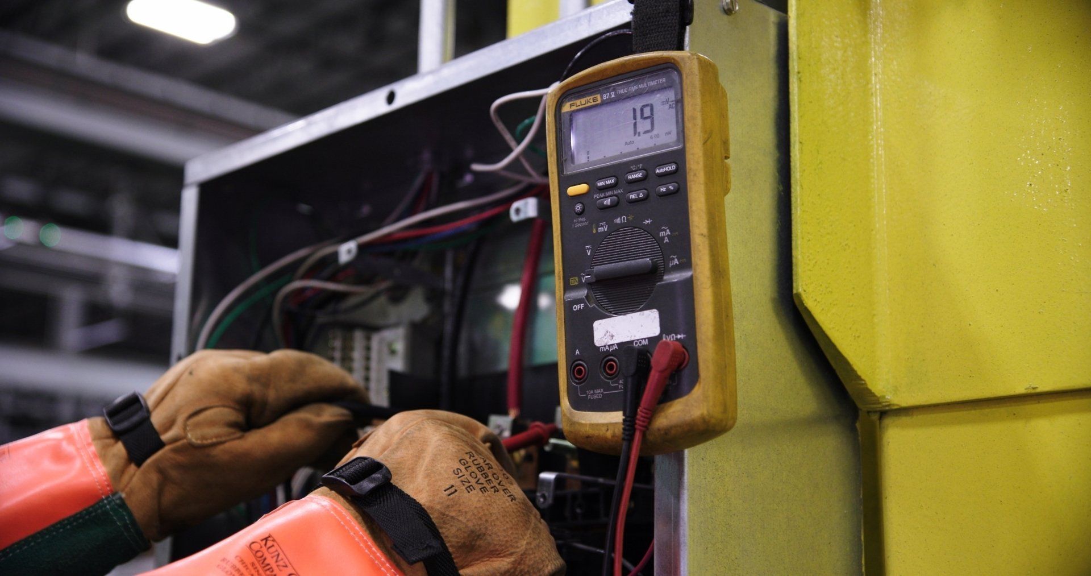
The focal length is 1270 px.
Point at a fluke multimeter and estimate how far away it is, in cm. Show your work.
Position in the image: (641, 244)
Edges: (638, 54), (648, 451)
Size in pixels = sqrt((648 - 638)^2 + (451 - 54)^2) = 397 px
True size: about 19.4 cm
Distance = focal length * true size / size in pixels = 1270 * 19.4 / 397 = 62.1 cm
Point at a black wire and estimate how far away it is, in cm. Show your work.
Position in the image: (455, 325)
Edges: (442, 408), (477, 238)
Size in pixels = sqrt((477 - 442)^2 + (408 - 238)^2) = 174 px
True size: about 12.6 cm
Distance = focal length * true size / size in pixels = 1270 * 12.6 / 174 = 92.0 cm
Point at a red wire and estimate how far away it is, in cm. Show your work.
Position in the image: (523, 316)
Edges: (509, 415), (538, 218)
Size in pixels = sqrt((538 - 509)^2 + (415 - 218)^2) = 199 px
True size: about 14.1 cm
Distance = focal length * true size / size in pixels = 1270 * 14.1 / 199 = 90.0 cm
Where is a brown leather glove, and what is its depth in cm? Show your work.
Position in the image: (229, 433)
Edges: (113, 485), (349, 376)
Size in pixels = sqrt((349 - 113)^2 + (485 - 376)^2) = 260 px
True size: about 15.9 cm
Distance = focal length * true size / size in pixels = 1270 * 15.9 / 260 = 77.7 cm
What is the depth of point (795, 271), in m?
0.667
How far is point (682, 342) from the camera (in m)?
0.603
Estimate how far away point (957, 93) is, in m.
0.691
